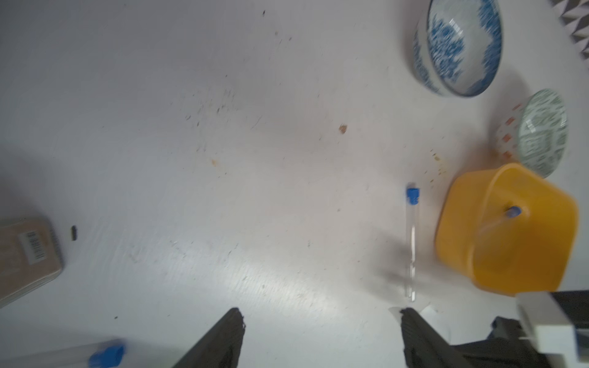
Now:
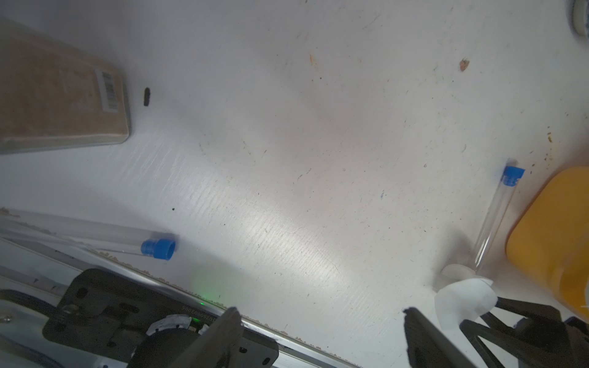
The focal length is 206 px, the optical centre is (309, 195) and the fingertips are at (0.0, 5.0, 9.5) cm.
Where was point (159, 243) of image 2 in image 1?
[106, 352]
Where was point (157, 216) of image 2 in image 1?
[101, 328]
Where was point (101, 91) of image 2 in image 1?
[26, 249]
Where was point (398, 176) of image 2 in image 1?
[318, 225]
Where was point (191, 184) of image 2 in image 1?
[129, 290]
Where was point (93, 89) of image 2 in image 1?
[18, 253]
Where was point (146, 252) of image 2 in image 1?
[94, 365]
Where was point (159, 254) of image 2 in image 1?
[107, 363]
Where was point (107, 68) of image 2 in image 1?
[30, 228]
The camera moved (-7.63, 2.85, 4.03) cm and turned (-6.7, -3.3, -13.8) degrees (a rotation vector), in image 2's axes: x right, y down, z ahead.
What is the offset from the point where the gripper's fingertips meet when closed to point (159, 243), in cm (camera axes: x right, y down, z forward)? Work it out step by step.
In image 1: (106, 352)
Lens distortion: small
With the camera's turn undone = (106, 352) rotated by (6.7, 3.3, 13.8) degrees = (115, 266)
Shift in x = 115 - 159 = -44 px
Pixels from centre = 115 - 309 = -194 px
Depth = (focal length * move right - pixels from centre * move ahead) / shift = (206 * (-7.63) - (-194) * 4.03) / (-44) = (-1571.78 - (-781.82)) / (-44) = -789.96 / (-44) = 18.0 cm
Right of the camera ~ -13.2 cm
Down from the camera ~ 3.9 cm
From the fingertips = (right, down, depth) - fingertips = (-13.2, 3.9, 18.0) - (0.0, 5.0, 9.5) = (-13.2, -1.1, 8.5) cm
Between the fingers? no
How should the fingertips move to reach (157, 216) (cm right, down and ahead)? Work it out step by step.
In image 1: (101, 328)
Lens distortion: small
With the camera's turn undone = (101, 328) rotated by (6.7, 3.3, 13.8) degrees = (113, 245)
Shift in x = 113 - 157 = -44 px
Pixels from centre = 113 - 309 = -196 px
Depth = (focal length * move right - pixels from centre * move ahead) / shift = (206 * (-7.63) - (-196) * 4.03) / (-44) = (-1571.78 - (-789.88)) / (-44) = -781.9 / (-44) = 17.8 cm
Right of the camera ~ -13.3 cm
Down from the camera ~ 1.7 cm
From the fingertips = (right, down, depth) - fingertips = (-13.3, 1.7, 17.8) - (0.0, 5.0, 9.5) = (-13.3, -3.3, 8.3) cm
Between the fingers? no
